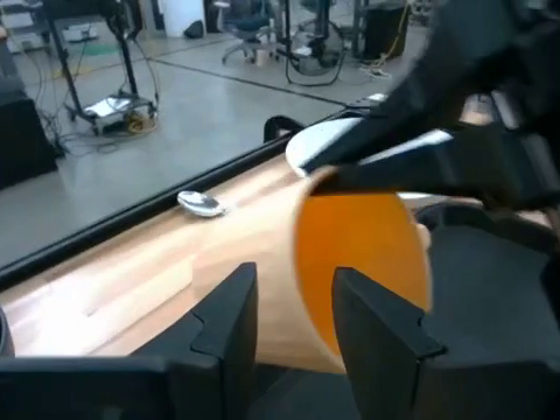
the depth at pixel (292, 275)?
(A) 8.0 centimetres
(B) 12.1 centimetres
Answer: B
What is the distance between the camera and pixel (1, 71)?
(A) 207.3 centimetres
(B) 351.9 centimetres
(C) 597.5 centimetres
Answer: A
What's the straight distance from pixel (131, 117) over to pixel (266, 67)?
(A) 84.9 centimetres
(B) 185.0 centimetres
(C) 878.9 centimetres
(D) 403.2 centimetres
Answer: B
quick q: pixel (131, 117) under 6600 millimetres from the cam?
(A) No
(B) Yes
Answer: B
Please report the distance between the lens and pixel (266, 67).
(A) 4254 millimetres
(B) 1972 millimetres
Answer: A
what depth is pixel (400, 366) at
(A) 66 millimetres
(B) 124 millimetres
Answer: A
